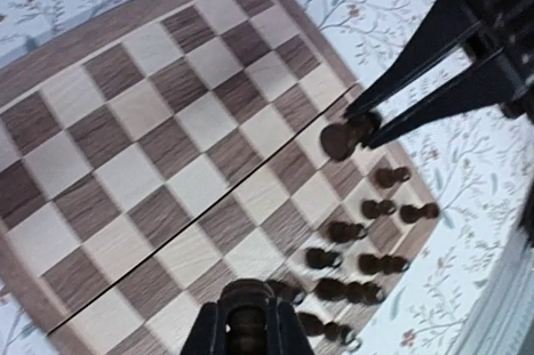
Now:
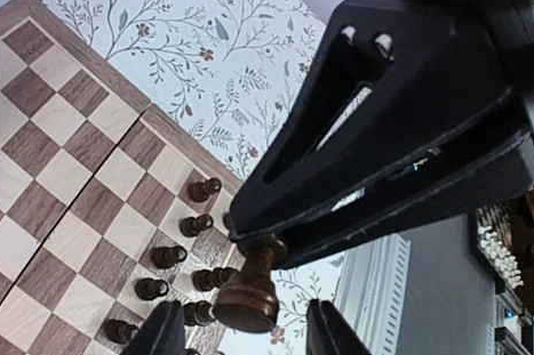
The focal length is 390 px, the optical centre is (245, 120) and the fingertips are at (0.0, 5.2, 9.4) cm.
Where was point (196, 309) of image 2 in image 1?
[363, 290]
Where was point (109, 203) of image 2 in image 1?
[303, 167]
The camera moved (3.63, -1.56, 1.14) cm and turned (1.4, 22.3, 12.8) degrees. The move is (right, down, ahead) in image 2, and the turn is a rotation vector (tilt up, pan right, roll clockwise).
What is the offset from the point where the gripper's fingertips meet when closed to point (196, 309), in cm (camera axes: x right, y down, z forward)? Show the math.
Same point in image 1: (363, 290)
Lens distortion: too large to triangulate
Estimated depth ≈ 20.8 cm
Right of the camera ≈ -2.9 cm
Down from the camera ≈ 11.1 cm
From the fingertips = (right, down, depth) - fingertips = (-2.9, 11.1, 20.8) - (0.0, 5.2, 9.4) = (-2.9, 5.9, 11.4) cm
Between the fingers? no
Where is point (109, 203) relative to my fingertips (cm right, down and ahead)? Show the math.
Same point in image 1: (303, 167)
Lens distortion: too large to triangulate
Estimated depth ≈ 24.9 cm
Right of the camera ≈ -9.2 cm
Down from the camera ≈ 5.7 cm
From the fingertips = (right, down, depth) - fingertips = (-9.2, 5.7, 24.9) - (0.0, 5.2, 9.4) = (-9.2, 0.5, 15.5) cm
Between the fingers? no
